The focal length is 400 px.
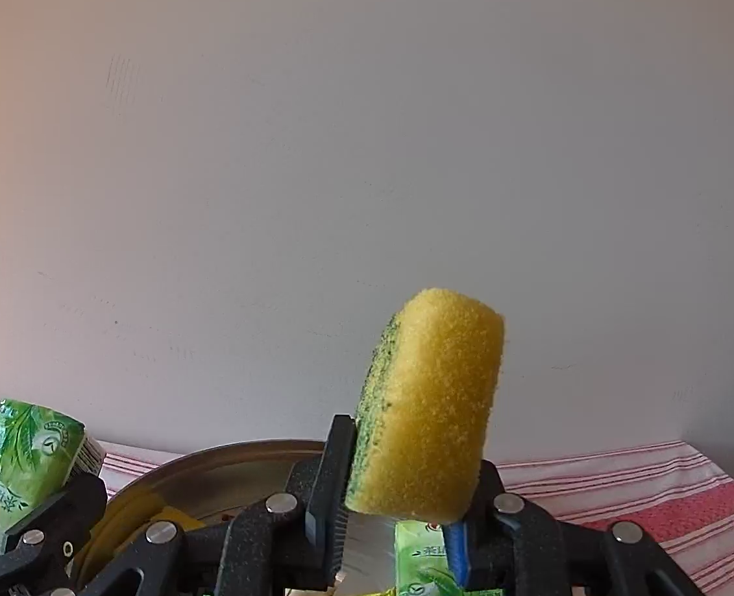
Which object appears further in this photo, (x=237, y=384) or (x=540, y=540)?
(x=237, y=384)

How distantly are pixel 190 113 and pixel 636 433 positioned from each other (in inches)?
24.89

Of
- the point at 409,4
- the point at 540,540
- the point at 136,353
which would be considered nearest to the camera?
the point at 540,540

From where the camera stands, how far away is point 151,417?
0.385 meters

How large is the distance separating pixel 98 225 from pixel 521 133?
17.28 inches

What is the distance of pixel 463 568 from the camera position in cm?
6.8

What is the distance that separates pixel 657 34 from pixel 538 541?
554 mm

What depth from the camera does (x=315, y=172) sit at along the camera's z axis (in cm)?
34.7

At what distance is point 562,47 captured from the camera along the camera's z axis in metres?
0.322

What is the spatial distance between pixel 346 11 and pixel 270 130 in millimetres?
141

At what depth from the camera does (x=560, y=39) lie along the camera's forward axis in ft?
1.050

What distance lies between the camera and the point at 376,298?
14.48 inches

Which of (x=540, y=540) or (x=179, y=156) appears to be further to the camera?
(x=179, y=156)

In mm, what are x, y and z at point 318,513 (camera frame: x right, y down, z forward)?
(-11, 47, 78)

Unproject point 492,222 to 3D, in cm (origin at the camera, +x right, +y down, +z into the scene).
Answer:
(11.7, -7.2, 35.7)

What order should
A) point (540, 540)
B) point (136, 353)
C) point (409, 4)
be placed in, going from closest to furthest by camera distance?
point (540, 540) → point (409, 4) → point (136, 353)

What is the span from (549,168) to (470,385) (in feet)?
1.124

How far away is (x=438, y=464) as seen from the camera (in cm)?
7.5

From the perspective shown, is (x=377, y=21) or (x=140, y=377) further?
(x=140, y=377)

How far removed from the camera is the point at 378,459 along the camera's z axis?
0.077m

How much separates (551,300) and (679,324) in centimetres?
20.1

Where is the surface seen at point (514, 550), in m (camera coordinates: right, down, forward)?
(0.029, 0.050, 0.064)

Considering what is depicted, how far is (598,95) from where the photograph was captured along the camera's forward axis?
0.333 meters
